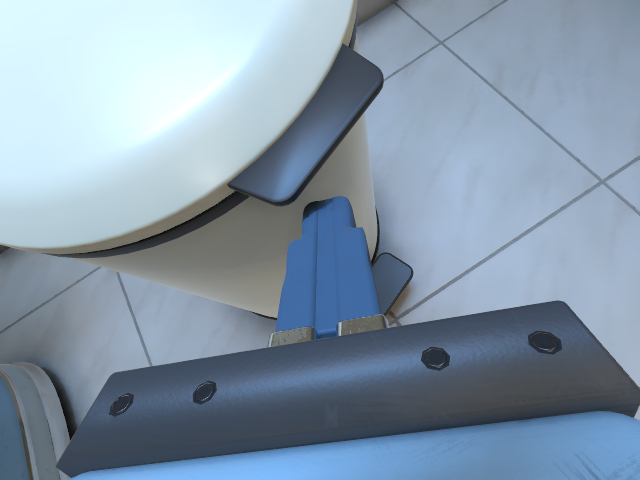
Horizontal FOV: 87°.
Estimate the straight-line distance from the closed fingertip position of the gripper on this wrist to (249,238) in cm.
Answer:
5.2

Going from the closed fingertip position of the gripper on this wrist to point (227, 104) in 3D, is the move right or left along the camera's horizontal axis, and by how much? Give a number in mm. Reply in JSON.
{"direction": "left", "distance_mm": 40}

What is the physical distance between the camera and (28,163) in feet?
0.418

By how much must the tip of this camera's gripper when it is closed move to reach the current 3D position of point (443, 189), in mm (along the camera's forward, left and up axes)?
(332, -173, 66)

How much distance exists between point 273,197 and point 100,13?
98 mm

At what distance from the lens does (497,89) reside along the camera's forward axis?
519 mm

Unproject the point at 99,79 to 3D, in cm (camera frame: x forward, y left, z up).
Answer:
(12.5, 8.2, 6.0)

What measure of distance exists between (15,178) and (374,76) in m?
0.144

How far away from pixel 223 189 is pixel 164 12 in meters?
0.070

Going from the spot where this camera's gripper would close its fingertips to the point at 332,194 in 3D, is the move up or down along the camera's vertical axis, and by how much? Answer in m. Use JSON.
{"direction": "up", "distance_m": 0.022}

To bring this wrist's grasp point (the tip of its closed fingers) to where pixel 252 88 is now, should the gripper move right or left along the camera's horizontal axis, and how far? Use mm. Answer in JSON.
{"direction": "left", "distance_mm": 31}

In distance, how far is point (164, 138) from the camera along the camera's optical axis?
12.2cm

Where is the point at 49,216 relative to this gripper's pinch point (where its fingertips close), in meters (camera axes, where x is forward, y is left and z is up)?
(-0.023, 0.110, 0.003)

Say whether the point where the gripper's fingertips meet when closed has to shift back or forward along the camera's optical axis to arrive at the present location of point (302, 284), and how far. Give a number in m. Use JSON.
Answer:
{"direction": "back", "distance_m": 0.054}

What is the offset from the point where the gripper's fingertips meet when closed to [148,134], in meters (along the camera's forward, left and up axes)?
(-0.031, 0.068, 0.032)

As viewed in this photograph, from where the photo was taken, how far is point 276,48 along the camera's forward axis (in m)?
0.128

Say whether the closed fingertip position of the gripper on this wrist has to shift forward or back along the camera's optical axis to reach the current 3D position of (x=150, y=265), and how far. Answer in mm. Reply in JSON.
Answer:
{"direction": "forward", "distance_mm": 23}

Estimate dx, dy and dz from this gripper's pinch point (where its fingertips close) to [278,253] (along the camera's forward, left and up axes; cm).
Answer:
(6.3, 3.2, -1.5)

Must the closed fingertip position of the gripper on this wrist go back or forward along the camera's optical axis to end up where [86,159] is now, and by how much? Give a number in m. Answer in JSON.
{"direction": "back", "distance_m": 0.030}

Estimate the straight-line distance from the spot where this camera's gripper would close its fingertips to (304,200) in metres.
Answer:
0.040
